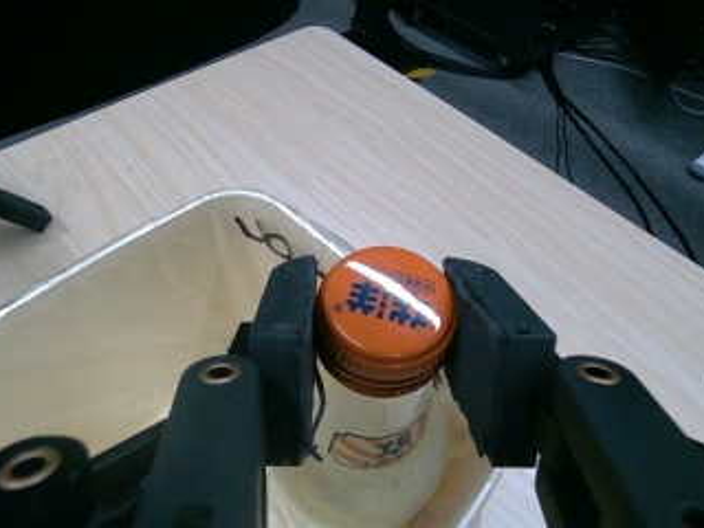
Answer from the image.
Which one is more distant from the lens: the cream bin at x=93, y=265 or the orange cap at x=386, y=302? The cream bin, I'd say.
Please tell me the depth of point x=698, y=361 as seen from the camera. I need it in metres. Estimated at 0.345m.
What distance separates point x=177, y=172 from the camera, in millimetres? 407mm.
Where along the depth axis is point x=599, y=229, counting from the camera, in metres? Approximately 0.413m.
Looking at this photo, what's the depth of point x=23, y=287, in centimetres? Roughly 33.1cm.
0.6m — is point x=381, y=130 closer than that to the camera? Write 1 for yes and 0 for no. 1
